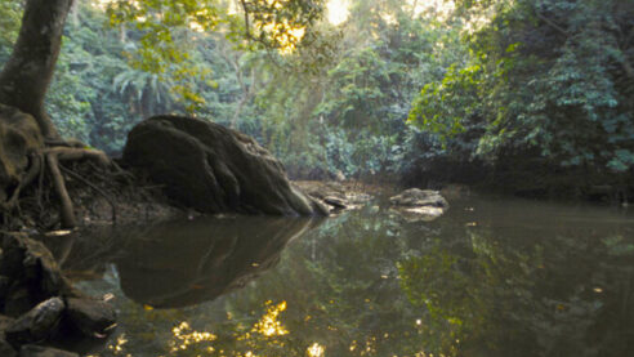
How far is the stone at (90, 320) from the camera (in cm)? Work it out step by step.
Opposite edges: (64, 313), (117, 313)
Physical span: about 23.7 cm
Span in the image = 117 - 64 = 53 px
Focal length: about 420 px
Distance = focal length * physical span / span in the image = 420 * 23.7 / 53 = 187.8 cm
